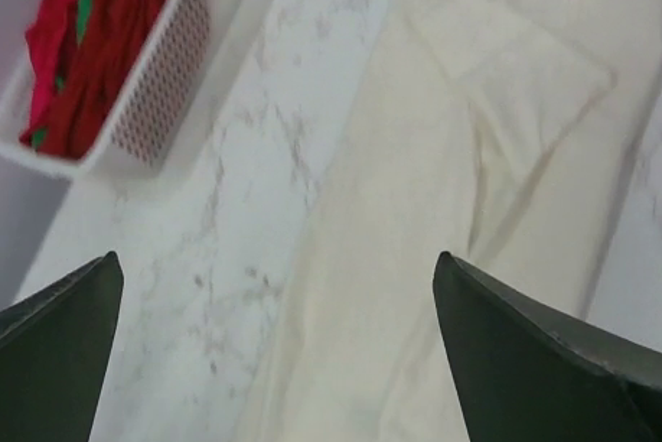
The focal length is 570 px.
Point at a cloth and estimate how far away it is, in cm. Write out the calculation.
Pixel: (508, 88)
Opposite edges: (331, 165), (598, 260)
Size in the image = √((598 − 331)² + (260 − 165)²) = 283 px
Actual size ≈ 22.8 cm
Distance = focal length × actual size ÷ size in the image = 570 × 22.8 ÷ 283 = 45.9 cm
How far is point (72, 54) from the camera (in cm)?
67.1
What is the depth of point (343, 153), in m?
0.512
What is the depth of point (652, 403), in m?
0.062
